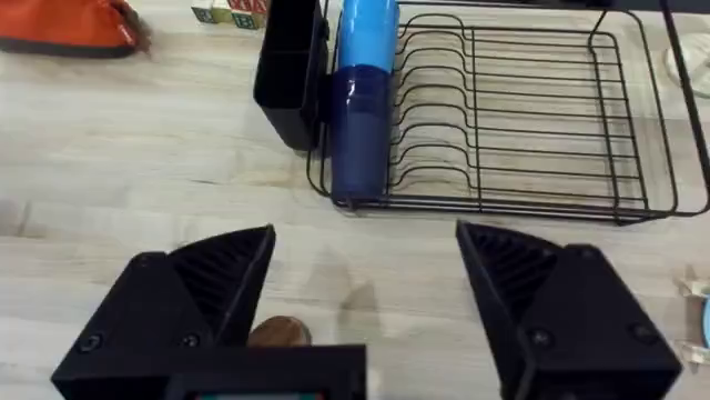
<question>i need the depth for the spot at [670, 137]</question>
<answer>51.3 cm.</answer>
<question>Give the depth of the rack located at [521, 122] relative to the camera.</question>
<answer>52.7 cm.</answer>
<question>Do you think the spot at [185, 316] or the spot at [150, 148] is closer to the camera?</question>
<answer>The spot at [185, 316].</answer>
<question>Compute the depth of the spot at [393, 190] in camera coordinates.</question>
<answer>49.9 cm.</answer>
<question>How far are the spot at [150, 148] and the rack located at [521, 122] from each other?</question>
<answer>48.5 cm.</answer>
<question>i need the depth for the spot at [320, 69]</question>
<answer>47.2 cm.</answer>
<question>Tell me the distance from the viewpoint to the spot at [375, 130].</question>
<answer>43.7 cm.</answer>
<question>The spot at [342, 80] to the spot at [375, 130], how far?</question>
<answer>7.0 cm.</answer>
